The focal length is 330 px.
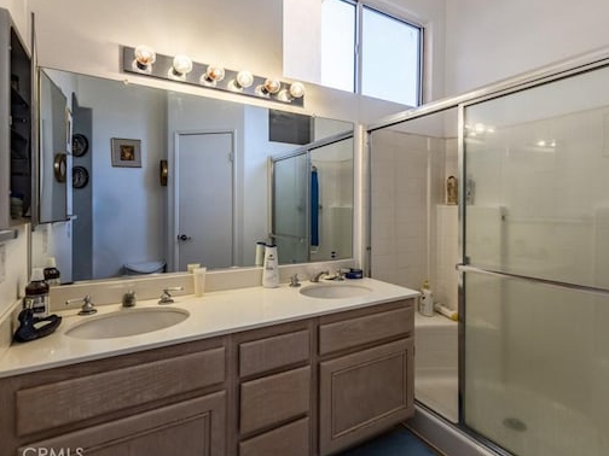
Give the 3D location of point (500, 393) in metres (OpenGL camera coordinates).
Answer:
(1.09, -0.92, -1.81)

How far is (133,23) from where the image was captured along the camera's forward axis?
5.48 feet

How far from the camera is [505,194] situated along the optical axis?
1881mm

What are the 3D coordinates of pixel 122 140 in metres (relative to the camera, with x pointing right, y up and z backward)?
(-0.90, 0.44, -1.66)

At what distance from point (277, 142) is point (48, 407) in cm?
164

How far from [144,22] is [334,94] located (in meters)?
1.20

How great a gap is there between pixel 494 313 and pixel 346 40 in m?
2.15

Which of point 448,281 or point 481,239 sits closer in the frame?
point 481,239

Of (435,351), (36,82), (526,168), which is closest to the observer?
(36,82)

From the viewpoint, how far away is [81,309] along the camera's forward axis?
4.93ft

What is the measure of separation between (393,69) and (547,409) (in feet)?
8.31

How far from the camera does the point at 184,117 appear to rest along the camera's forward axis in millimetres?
1820

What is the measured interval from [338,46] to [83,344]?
7.87 ft

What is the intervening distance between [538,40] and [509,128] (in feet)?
3.00

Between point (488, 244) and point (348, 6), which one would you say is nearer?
point (488, 244)

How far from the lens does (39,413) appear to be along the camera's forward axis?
1.01m

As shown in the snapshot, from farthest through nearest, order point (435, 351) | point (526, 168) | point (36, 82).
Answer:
point (435, 351), point (526, 168), point (36, 82)

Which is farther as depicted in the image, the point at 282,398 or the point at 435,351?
the point at 435,351

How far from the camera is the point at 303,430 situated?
1.51 metres

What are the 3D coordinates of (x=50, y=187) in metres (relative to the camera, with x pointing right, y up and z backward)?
(-1.03, 0.17, -1.37)

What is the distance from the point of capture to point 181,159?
1.83 meters

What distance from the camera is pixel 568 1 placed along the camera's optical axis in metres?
2.03

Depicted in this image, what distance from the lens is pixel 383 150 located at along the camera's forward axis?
102 inches
